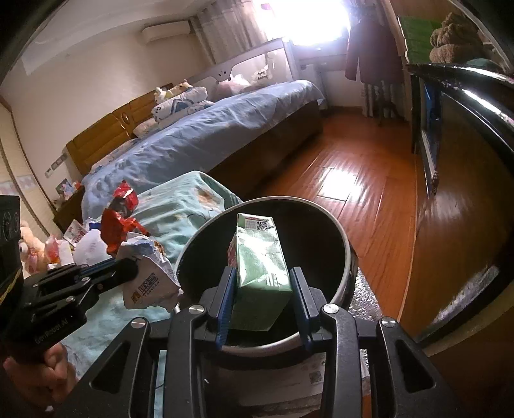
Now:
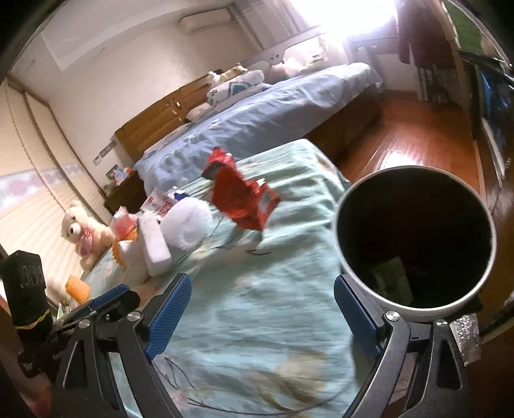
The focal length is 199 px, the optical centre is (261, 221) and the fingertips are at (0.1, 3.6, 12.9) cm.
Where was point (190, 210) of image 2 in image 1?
[91, 242]
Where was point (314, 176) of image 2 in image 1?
[179, 212]
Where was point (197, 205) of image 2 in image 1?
[97, 238]
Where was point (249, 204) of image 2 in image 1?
[121, 241]
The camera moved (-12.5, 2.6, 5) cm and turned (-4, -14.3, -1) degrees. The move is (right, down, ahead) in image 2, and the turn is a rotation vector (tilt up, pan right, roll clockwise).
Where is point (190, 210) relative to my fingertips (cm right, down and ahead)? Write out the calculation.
Same point in image 1: (91, 242)
Lens distortion: too large to triangulate
Depth: about 26.6 cm
Right of the camera: about -9.9 cm
Down from the camera: about -1.5 cm
From the fingertips = (right, down, depth) - fingertips = (-9.9, -1.5, 26.6) - (0.1, 3.6, 12.9) = (-10.0, -5.1, 13.7) cm
If I closed now, would that point be between the fingertips? no
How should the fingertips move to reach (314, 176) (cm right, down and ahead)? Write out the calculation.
Same point in image 1: (179, 212)
Lens distortion: too large to triangulate
Depth: about 26.2 cm
Right of the camera: about 7.3 cm
Down from the camera: about -6.2 cm
From the fingertips = (right, down, depth) - fingertips = (7.3, -6.2, 26.2) - (0.1, 3.6, 12.9) = (7.2, -9.8, 13.3) cm
If I closed now, would that point be between the fingertips? no
